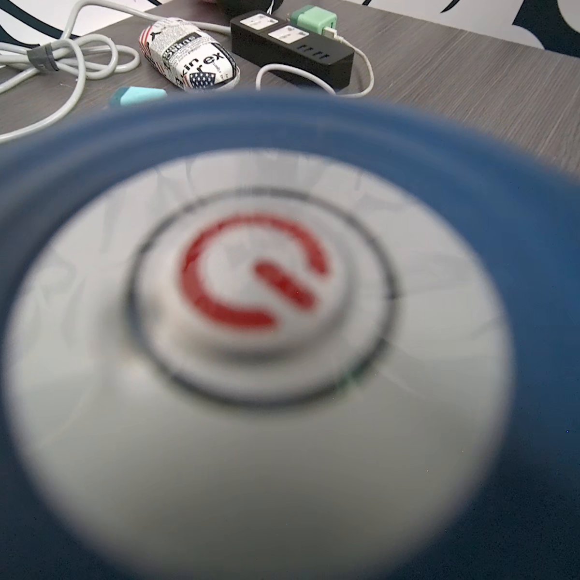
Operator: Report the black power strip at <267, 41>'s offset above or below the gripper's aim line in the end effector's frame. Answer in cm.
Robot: 14.6 cm up.
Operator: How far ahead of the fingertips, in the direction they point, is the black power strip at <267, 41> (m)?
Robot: 0.373 m.
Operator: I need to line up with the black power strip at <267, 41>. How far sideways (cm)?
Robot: 2.1 cm right.
